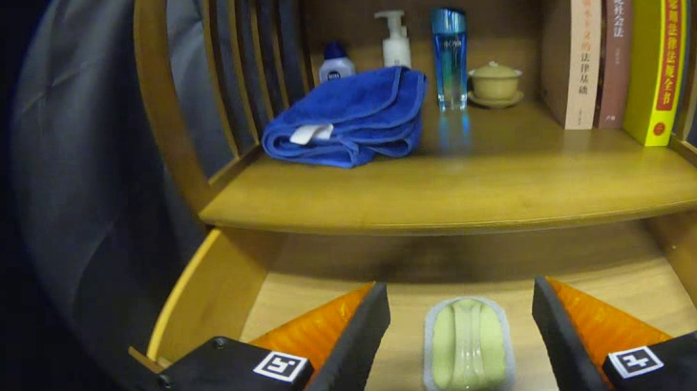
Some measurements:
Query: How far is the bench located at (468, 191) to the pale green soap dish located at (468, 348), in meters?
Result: 0.160 m
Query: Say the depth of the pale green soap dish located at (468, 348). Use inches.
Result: 8.7 in
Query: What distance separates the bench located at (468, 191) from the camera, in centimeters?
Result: 25.5 cm
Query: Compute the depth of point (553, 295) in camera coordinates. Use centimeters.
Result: 10.7 cm
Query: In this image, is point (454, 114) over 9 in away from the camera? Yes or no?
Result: yes
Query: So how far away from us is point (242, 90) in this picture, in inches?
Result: 14.8 in
